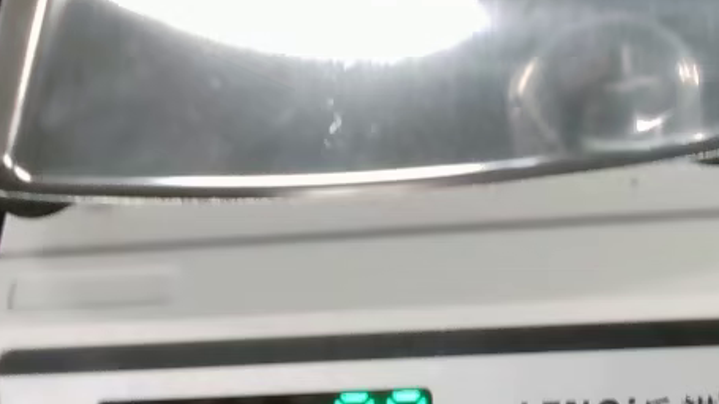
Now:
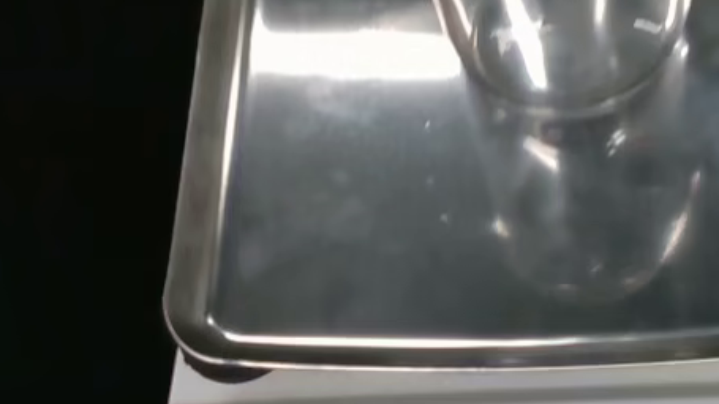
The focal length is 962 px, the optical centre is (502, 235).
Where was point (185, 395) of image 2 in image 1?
[11, 243]
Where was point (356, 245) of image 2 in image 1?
[141, 103]
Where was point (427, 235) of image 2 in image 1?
[202, 94]
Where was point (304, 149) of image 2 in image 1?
[104, 23]
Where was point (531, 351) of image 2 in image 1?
[279, 186]
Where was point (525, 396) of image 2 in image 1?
[295, 236]
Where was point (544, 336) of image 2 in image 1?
[291, 175]
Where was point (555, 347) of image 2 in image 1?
[299, 183]
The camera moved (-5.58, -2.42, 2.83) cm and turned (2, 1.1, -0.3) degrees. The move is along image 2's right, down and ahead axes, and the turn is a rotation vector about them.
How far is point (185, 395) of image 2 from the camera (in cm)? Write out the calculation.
Match in image 1: (11, 243)
Lens distortion: small
Without the rotation = (11, 243) rotated by (-2, -1.1, 0.3) degrees = (-13, 274)
Parallax in x = -13 - 185 = -198 px
Pixels from centre = -13 - 502 = -515 px
Depth = (focal length * move right - pixels from centre * move ahead) / parallax = (962 * (-5.58) - (-515) * 2.83) / (-198) = (-5367.96 - (-1457.45)) / (-198) = -3910.51 / (-198) = 19.8 cm
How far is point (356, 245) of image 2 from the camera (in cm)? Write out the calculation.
Match in image 1: (141, 103)
Lens distortion: small
Without the rotation = (141, 103) rotated by (-2, -1.1, 0.3) degrees = (122, 134)
Parallax in x = 122 - 356 = -234 px
Pixels from centre = 122 - 502 = -380 px
Depth = (focal length * move right - pixels from centre * move ahead) / parallax = (962 * (-5.58) - (-380) * 2.83) / (-234) = (-5367.96 - (-1075.4)) / (-234) = -4292.56 / (-234) = 18.3 cm
